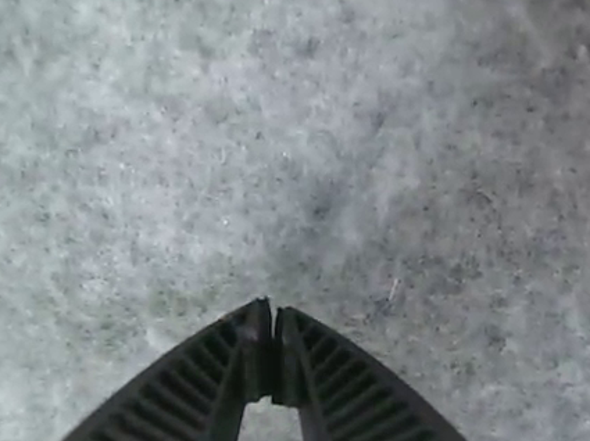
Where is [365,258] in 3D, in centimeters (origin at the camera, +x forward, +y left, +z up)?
(14.6, -1.7, -0.9)

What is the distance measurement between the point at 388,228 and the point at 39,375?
0.284ft

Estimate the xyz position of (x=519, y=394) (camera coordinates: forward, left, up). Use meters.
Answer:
(0.148, -0.054, -0.042)

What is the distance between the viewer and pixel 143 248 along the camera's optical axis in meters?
0.145

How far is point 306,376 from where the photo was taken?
0.360ft

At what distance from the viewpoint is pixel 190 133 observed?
0.144 meters

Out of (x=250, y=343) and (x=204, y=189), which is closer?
(x=250, y=343)

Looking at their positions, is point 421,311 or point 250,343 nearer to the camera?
point 250,343

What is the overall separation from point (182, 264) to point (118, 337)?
22 millimetres

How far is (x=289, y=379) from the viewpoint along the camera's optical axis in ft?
0.385

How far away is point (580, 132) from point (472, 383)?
0.065m

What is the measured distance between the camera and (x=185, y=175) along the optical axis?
145mm

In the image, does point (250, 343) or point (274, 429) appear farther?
point (274, 429)

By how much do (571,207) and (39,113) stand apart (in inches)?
4.90

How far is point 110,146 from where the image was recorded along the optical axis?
144mm

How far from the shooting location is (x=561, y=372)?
14.8 centimetres

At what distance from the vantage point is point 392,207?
146 millimetres

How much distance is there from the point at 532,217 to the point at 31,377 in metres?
0.122

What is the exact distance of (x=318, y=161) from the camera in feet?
0.476

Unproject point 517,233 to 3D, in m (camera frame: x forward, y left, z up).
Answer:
(0.147, -0.053, -0.003)

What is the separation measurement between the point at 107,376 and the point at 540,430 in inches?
4.06
